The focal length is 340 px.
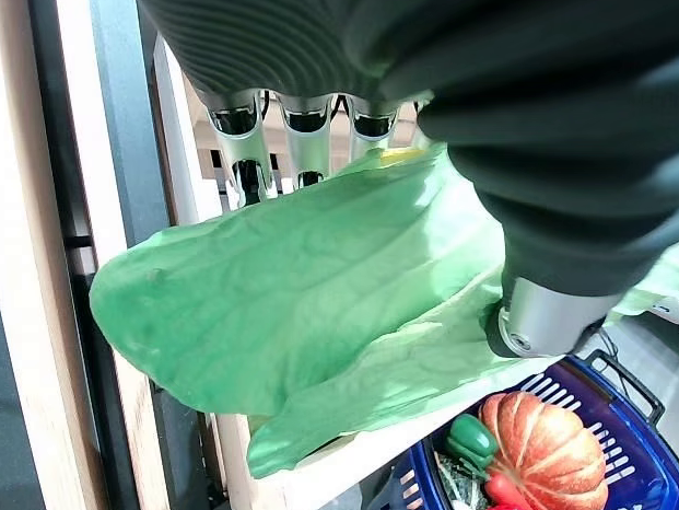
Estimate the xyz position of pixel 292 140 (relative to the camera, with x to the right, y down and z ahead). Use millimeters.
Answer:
(-19, -45, 139)

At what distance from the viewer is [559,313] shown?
7.5 centimetres

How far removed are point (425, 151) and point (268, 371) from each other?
0.316 ft

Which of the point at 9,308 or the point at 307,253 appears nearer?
the point at 307,253

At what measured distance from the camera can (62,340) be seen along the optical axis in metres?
0.191

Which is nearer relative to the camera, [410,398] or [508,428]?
[410,398]

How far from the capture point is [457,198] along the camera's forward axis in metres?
0.124

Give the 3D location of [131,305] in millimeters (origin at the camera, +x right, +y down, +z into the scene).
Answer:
(-69, 17, 114)

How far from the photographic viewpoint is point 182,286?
11.2 centimetres

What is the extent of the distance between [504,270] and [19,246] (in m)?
0.219

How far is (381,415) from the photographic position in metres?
0.114

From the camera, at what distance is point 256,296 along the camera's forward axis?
114 millimetres

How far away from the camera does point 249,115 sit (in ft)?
0.391

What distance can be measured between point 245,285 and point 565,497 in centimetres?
68.8

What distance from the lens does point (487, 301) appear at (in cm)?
10.2

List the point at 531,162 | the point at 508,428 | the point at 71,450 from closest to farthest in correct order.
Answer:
the point at 531,162
the point at 71,450
the point at 508,428

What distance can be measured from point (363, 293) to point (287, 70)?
0.067 meters

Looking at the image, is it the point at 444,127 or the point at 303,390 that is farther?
the point at 303,390

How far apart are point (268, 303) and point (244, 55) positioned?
7.0cm

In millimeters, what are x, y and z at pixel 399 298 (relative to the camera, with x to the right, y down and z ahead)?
(20, 15, 115)

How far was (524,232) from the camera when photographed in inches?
2.52

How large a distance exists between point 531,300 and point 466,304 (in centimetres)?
2.8

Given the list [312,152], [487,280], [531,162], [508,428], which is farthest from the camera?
[508,428]
